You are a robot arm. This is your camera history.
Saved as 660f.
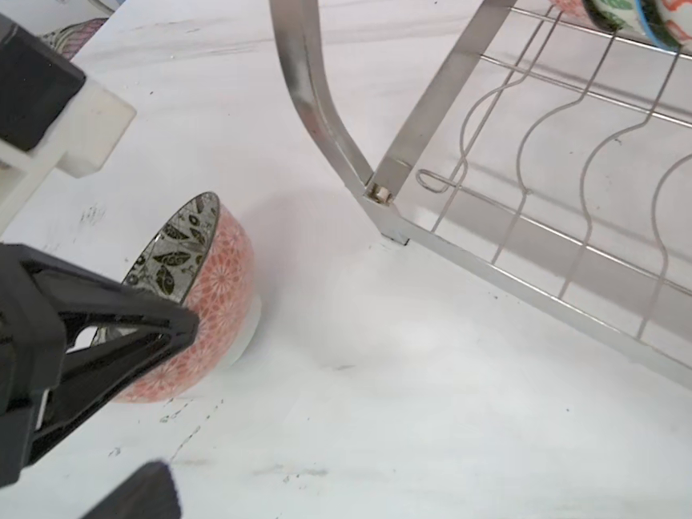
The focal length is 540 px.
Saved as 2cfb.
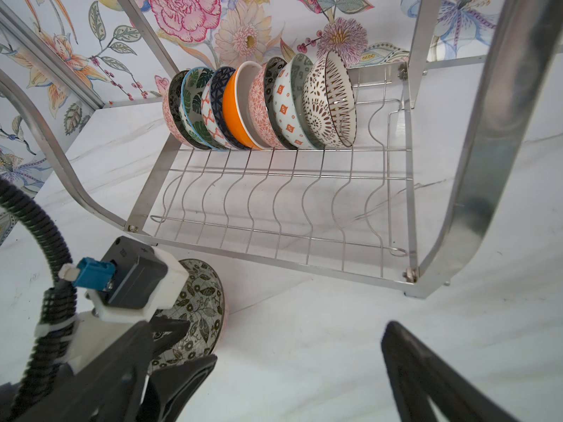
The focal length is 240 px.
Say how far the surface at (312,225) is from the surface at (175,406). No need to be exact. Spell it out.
two hundred twenty-nine millimetres

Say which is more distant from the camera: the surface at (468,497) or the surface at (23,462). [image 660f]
the surface at (468,497)

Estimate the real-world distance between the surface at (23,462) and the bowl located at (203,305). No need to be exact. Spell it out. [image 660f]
one hundred millimetres

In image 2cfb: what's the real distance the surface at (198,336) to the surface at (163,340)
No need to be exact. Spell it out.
thirty-eight millimetres

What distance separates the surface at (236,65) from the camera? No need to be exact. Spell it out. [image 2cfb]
five hundred thirteen millimetres

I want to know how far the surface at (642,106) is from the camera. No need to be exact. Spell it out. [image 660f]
three hundred six millimetres

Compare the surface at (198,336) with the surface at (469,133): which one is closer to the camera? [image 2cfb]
the surface at (469,133)

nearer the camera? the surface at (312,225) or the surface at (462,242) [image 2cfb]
the surface at (462,242)

